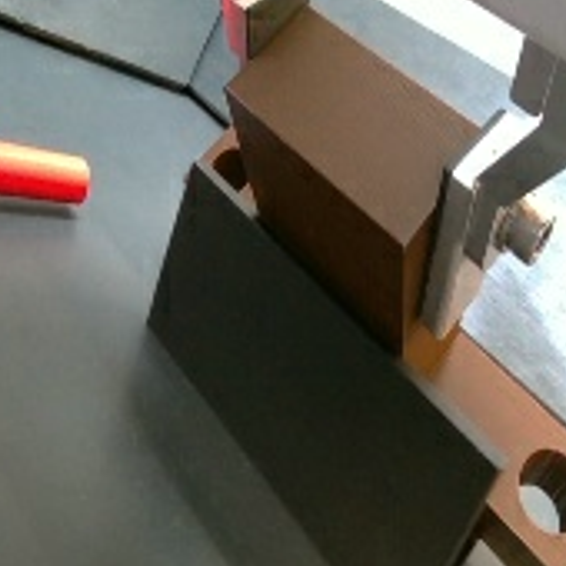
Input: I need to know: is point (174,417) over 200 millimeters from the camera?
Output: nope
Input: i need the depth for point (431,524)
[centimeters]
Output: 12.6 centimeters
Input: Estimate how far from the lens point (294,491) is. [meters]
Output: 0.152 meters
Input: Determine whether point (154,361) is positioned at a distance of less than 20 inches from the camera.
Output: yep
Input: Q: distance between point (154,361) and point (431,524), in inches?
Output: 3.9 inches
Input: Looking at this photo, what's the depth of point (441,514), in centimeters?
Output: 12.4 centimeters
